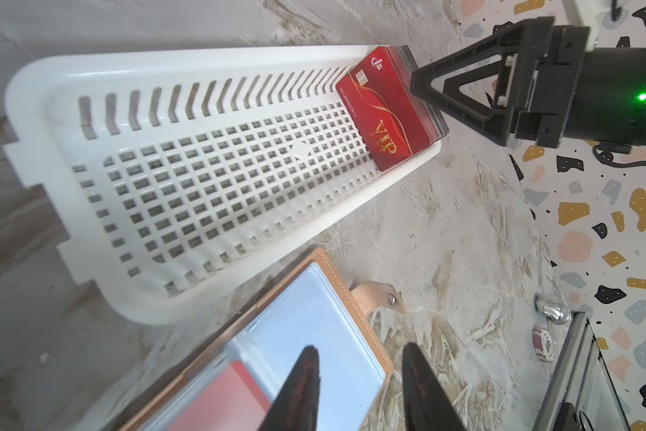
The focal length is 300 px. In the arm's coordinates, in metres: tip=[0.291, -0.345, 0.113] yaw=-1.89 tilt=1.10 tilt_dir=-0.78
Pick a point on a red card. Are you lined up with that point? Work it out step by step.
Red card: pixel (218, 402)
Going straight down, the gripper lands at: (248, 355)
Offset right in the image ≈ -0.010 m
Offset up in the image ≈ -0.020 m
Image right, in the arm's axes = (cos(yaw), sin(yaw)) = (cos(-1.89), sin(-1.89)) = (-0.314, -0.949)
Image up, in the arm's axes = (-sin(yaw), cos(yaw)) = (0.949, -0.314)
Move = offset right × image right + offset up × image up = -0.010 × (-0.314, -0.949) + (-0.020) × (0.949, -0.314) = (-0.016, 0.016) m
Target = tip + move = (0.291, -0.345) + (-0.016, 0.016) = (0.275, -0.329) m
Length of the move = √((-0.016)² + 0.016²) = 0.023 m
Lined up (within 0.02 m)? 0.023 ≥ 0.02, so no
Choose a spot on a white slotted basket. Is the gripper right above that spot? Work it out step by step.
White slotted basket: pixel (35, 101)
Going straight down, the gripper lands at: (248, 355)
Offset right in the image ≈ -0.105 m
Offset up in the image ≈ 0.077 m
Image right, in the arm's axes = (cos(yaw), sin(yaw)) = (cos(-1.89), sin(-1.89)) = (-0.314, -0.949)
Image up, in the arm's axes = (-sin(yaw), cos(yaw)) = (0.949, -0.314)
Move = offset right × image right + offset up × image up = -0.105 × (-0.314, -0.949) + 0.077 × (0.949, -0.314) = (0.106, 0.075) m
Target = tip + move = (0.291, -0.345) + (0.106, 0.075) = (0.397, -0.270) m
Length of the move = √(0.106² + 0.075²) = 0.130 m
Lined up (within 0.02 m)? 0.130 ≥ 0.02, so no
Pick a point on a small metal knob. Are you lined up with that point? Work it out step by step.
Small metal knob: pixel (551, 314)
Going straight down, the gripper lands at: (248, 355)
Offset right in the image ≈ 0.428 m
Offset up in the image ≈ 0.043 m
Image right, in the arm's axes = (cos(yaw), sin(yaw)) = (cos(-1.89), sin(-1.89)) = (-0.314, -0.949)
Image up, in the arm's axes = (-sin(yaw), cos(yaw)) = (0.949, -0.314)
Move = offset right × image right + offset up × image up = 0.428 × (-0.314, -0.949) + 0.043 × (0.949, -0.314) = (-0.094, -0.420) m
Target = tip + move = (0.291, -0.345) + (-0.094, -0.420) = (0.197, -0.765) m
Length of the move = √((-0.094)² + (-0.420)²) = 0.430 m
Lined up (within 0.02 m)? 0.430 ≥ 0.02, so no
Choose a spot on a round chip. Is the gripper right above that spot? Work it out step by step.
Round chip: pixel (543, 343)
Going straight down, the gripper lands at: (248, 355)
Offset right in the image ≈ 0.391 m
Offset up in the image ≈ 0.007 m
Image right, in the arm's axes = (cos(yaw), sin(yaw)) = (cos(-1.89), sin(-1.89)) = (-0.314, -0.949)
Image up, in the arm's axes = (-sin(yaw), cos(yaw)) = (0.949, -0.314)
Move = offset right × image right + offset up × image up = 0.391 × (-0.314, -0.949) + 0.007 × (0.949, -0.314) = (-0.116, -0.373) m
Target = tip + move = (0.291, -0.345) + (-0.116, -0.373) = (0.175, -0.718) m
Length of the move = √((-0.116)² + (-0.373)²) = 0.391 m
Lined up (within 0.02 m)? 0.391 ≥ 0.02, so no
